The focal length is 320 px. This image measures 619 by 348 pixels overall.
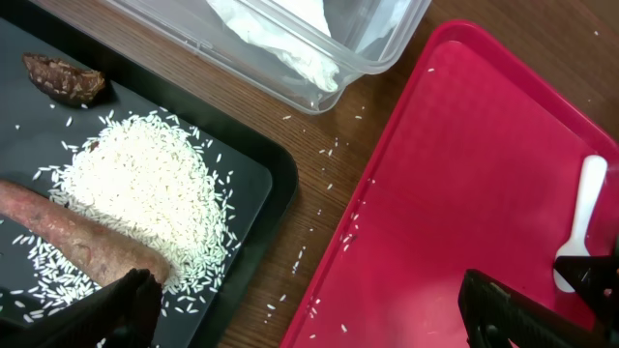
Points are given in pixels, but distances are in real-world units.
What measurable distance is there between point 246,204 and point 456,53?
25.5 centimetres

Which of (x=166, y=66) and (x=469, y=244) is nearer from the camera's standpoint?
(x=166, y=66)

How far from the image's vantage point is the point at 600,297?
27.2 cm

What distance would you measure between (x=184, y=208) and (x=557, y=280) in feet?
1.231

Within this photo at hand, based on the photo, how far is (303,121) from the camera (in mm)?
264

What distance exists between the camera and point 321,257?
0.848ft

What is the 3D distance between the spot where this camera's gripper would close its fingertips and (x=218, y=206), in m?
0.155

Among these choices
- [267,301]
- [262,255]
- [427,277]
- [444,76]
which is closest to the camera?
[262,255]

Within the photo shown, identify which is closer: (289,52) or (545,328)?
(545,328)

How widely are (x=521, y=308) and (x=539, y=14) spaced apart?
1.406 ft

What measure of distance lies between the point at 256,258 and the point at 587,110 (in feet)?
1.386

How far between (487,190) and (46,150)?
0.370 m

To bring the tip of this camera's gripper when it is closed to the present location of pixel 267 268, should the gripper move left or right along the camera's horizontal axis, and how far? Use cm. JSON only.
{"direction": "left", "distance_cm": 3.2}

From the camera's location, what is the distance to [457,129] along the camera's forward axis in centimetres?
30.8

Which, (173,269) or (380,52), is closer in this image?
(380,52)

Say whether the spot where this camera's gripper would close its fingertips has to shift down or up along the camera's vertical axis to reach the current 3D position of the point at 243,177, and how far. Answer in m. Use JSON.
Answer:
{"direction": "up", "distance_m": 0.032}

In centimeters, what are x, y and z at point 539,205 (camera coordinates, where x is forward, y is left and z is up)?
(33.2, -24.5, -3.2)

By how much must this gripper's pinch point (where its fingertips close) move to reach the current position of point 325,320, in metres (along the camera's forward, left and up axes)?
(0.157, -0.013, -0.083)

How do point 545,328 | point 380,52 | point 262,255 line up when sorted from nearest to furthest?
point 545,328, point 380,52, point 262,255

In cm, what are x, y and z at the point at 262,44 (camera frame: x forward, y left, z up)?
(23.7, 3.6, 9.9)

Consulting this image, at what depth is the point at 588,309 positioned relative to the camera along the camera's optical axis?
0.339 meters

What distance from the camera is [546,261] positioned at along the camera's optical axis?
12.91 inches

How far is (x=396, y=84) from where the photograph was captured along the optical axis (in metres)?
0.294

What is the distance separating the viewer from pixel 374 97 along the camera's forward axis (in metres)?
0.286

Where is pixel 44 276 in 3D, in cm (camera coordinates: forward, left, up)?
(19.9, 17.0, -6.5)

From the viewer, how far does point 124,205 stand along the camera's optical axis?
215 millimetres

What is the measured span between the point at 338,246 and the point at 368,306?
58mm
